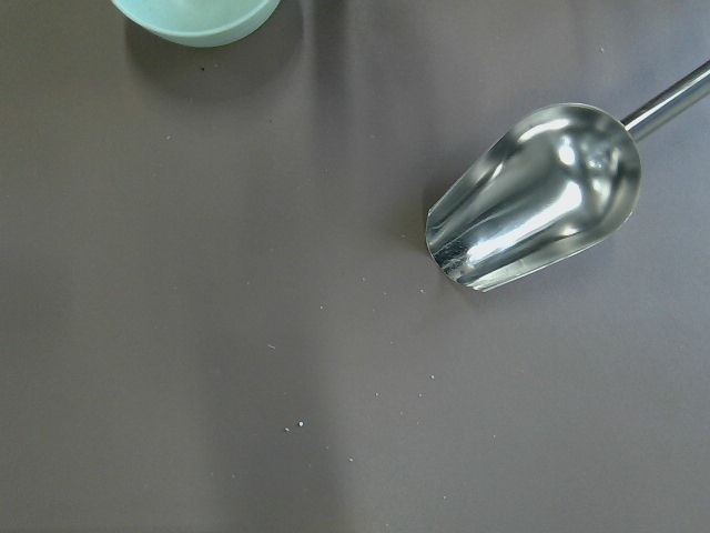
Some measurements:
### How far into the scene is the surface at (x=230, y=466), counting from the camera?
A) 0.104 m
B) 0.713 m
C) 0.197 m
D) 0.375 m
D)

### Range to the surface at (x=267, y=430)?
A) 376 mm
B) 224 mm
A)

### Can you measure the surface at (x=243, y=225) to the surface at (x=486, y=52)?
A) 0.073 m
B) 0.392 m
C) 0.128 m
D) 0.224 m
D)

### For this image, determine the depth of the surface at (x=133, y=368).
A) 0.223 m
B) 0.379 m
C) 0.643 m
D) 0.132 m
B)

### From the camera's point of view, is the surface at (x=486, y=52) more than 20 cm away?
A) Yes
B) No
A)

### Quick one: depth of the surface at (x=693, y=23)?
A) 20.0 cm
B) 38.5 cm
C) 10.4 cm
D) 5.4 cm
B)

